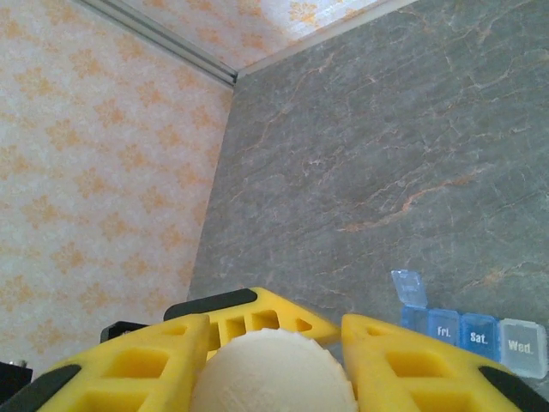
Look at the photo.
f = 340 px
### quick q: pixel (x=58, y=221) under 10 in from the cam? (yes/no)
no

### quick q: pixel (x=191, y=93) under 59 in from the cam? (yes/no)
yes

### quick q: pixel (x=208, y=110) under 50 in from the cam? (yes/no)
yes

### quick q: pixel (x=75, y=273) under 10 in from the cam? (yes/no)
no

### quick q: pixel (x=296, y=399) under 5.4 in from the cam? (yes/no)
yes

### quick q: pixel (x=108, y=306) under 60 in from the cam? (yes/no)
yes

